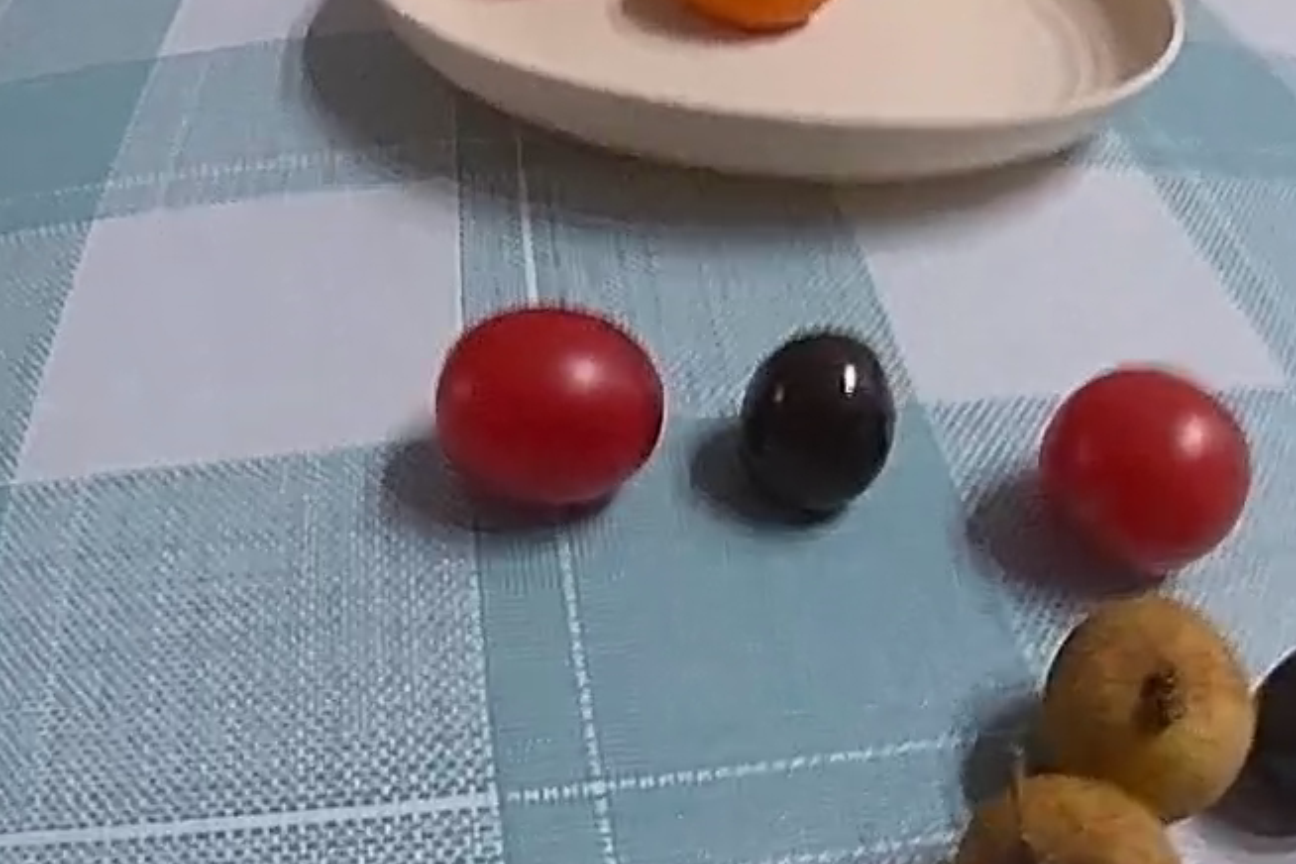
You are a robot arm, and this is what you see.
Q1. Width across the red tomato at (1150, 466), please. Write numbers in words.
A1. Three centimetres

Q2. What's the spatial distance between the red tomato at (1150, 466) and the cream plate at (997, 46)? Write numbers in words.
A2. Nineteen centimetres

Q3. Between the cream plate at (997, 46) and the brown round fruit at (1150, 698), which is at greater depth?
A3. The cream plate

